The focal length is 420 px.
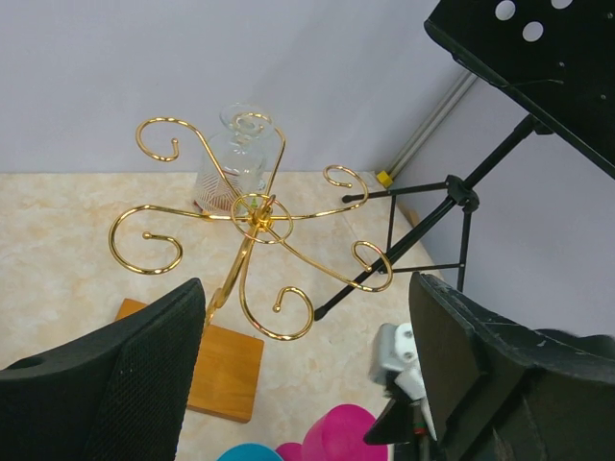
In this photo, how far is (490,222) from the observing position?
3.037ft

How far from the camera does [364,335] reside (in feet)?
2.481

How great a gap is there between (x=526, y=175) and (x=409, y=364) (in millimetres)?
711

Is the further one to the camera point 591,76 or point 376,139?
point 376,139

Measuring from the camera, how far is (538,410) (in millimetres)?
66

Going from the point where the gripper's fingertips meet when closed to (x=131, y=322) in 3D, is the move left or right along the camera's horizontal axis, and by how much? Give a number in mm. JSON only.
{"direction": "left", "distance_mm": 44}

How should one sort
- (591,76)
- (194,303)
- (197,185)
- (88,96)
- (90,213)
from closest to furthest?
(194,303) < (591,76) < (88,96) < (90,213) < (197,185)

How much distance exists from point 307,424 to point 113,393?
588 mm

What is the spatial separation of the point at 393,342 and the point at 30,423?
270mm

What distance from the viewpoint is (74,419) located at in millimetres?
65

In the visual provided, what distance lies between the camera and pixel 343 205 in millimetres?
966

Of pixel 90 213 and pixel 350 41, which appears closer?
pixel 90 213

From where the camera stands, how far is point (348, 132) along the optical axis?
938mm

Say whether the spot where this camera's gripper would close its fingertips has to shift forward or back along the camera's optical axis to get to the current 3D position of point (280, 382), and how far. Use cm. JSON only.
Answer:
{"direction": "forward", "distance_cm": 47.9}

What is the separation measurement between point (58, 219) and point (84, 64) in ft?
0.766

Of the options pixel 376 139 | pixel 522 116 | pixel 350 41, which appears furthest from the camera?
pixel 376 139

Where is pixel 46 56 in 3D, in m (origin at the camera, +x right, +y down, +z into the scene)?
(-0.337, -0.226, 0.535)

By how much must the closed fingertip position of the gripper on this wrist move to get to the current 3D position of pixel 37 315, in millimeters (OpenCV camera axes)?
(-353, 91, 391)

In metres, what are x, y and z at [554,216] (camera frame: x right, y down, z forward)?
(0.491, -0.028, 0.812)

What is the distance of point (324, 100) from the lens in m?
0.822

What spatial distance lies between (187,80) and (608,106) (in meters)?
0.588

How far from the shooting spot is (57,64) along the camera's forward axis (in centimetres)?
55.0

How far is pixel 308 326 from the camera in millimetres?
651

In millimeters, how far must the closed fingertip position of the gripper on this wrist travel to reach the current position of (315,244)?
696

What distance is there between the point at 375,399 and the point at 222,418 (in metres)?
0.259

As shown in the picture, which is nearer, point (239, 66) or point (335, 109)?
point (239, 66)

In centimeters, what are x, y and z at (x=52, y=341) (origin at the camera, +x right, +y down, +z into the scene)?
(-32.6, 14.2, 53.0)
